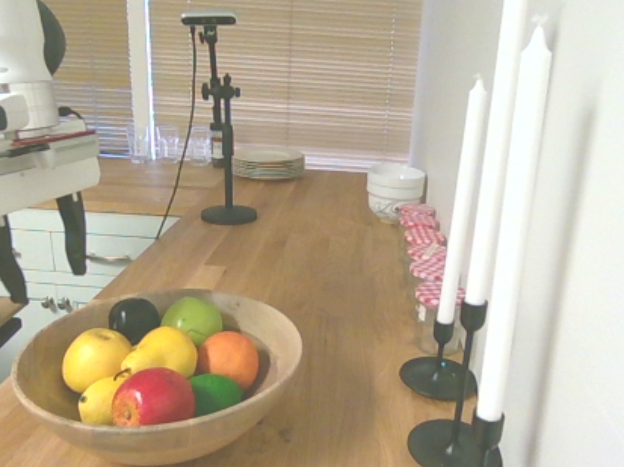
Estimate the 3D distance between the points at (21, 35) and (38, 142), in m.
0.104
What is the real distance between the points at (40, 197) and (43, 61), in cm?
13.9
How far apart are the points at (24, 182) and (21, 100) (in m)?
0.083
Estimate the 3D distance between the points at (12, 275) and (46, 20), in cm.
29.7
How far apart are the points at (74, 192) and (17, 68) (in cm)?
15.8
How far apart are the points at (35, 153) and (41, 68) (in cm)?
8.8
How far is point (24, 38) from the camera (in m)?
0.566
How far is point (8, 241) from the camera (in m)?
0.591
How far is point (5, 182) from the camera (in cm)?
57.7
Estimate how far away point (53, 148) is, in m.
0.639
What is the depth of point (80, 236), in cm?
68.8
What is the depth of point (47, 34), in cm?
67.1
